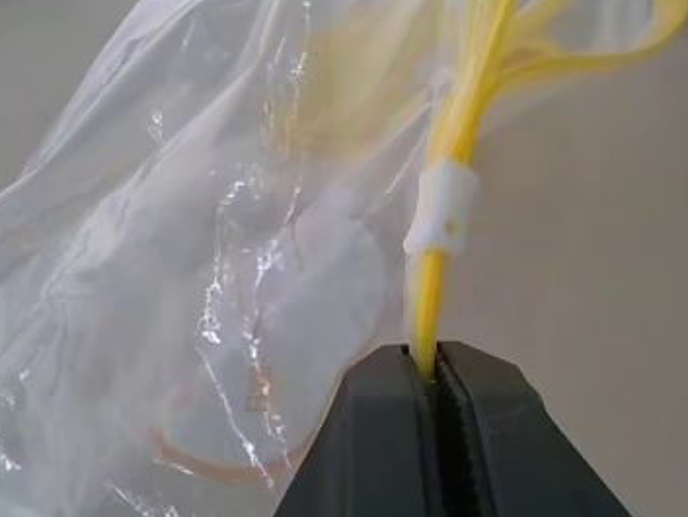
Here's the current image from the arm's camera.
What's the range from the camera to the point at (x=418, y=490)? 2.6 inches.
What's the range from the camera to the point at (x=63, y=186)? 9.3 inches.
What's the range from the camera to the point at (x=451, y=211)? 3.7 inches.
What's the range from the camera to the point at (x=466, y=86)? 3.9 inches.
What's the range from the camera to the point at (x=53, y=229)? 8.8 inches.
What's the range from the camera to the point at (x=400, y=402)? 3.0 inches.
